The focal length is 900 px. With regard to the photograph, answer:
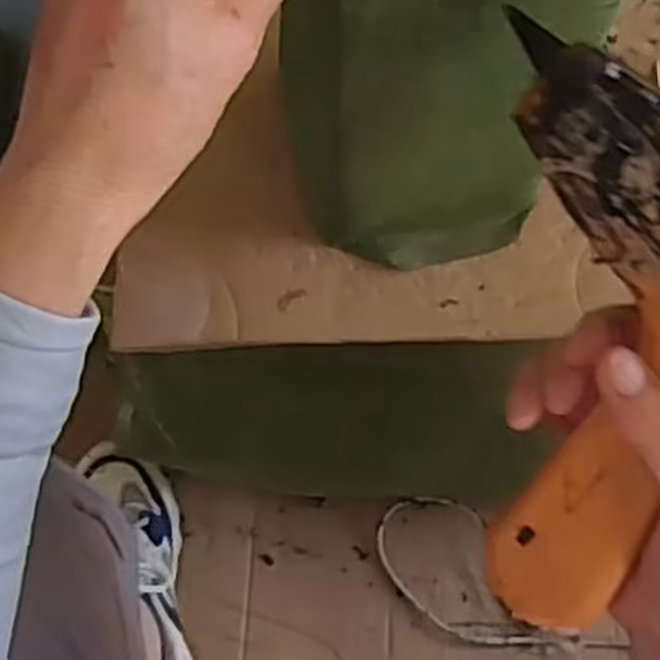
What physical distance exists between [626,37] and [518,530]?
42.0cm

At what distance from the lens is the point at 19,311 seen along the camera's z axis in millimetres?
256

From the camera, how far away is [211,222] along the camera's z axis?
0.535 meters

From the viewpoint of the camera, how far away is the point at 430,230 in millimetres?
541

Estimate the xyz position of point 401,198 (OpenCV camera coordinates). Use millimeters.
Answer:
(42, -78, 524)

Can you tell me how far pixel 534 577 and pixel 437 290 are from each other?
0.770 feet

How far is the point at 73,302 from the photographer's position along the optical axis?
0.855 ft

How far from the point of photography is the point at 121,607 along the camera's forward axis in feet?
1.323

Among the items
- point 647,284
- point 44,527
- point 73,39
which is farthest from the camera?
point 44,527

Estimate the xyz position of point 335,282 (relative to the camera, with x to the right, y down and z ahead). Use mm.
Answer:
(3, -29, 532)

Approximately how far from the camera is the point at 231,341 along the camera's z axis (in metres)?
0.522

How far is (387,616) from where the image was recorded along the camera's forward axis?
79.4cm

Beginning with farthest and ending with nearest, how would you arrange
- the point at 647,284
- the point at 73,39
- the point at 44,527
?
the point at 44,527 → the point at 647,284 → the point at 73,39

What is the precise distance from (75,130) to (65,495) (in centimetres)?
19.7

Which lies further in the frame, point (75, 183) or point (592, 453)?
point (592, 453)

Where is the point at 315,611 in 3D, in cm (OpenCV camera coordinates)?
(-1.1, 23.3, 79.5)

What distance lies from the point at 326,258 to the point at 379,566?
1.203ft

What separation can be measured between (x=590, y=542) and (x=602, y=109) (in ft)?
0.479

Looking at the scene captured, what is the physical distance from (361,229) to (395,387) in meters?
0.119

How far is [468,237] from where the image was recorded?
1.780ft

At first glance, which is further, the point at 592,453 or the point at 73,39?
the point at 592,453

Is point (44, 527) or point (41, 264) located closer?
point (41, 264)

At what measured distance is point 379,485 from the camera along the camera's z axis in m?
0.621
